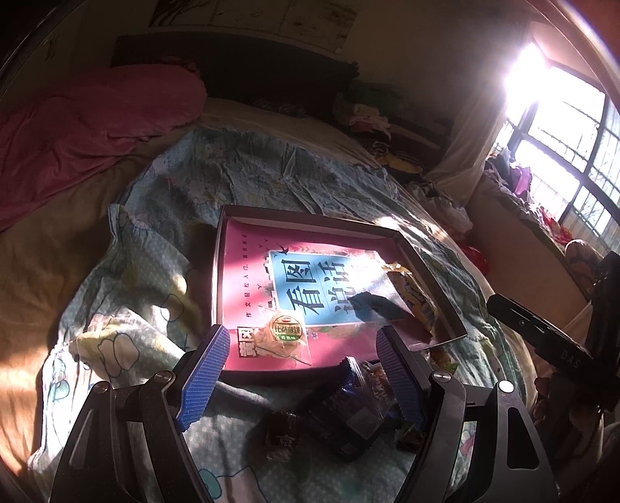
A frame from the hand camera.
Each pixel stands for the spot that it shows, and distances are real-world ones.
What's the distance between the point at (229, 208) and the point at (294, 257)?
~11.3 cm
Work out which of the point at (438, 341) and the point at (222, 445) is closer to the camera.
the point at (222, 445)
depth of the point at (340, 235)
~38.6 cm
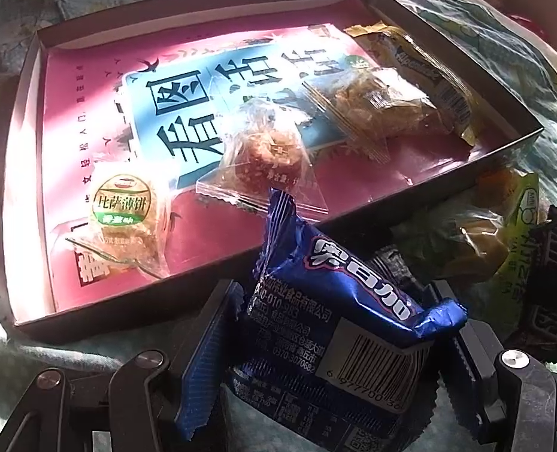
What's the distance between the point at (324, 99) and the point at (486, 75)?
~13.3 cm
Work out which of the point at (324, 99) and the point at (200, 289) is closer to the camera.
the point at (200, 289)
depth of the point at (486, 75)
~22.3 cm
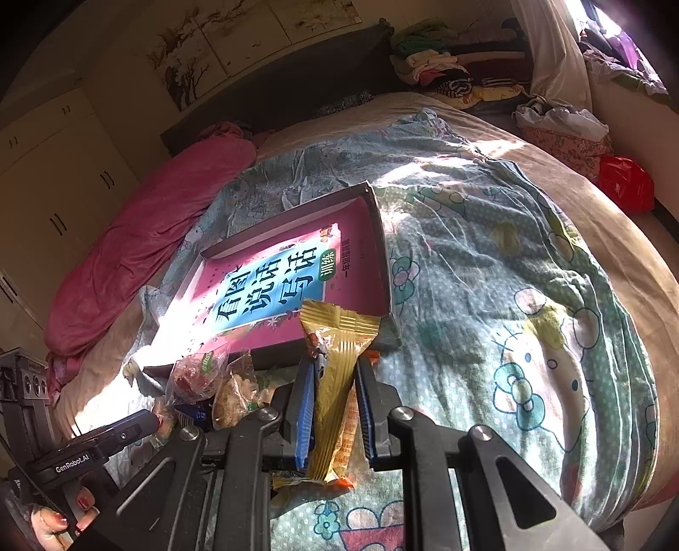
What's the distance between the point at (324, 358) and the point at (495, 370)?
~11.6 cm
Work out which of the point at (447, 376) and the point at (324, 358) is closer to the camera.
the point at (324, 358)
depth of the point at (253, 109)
~161.6 cm
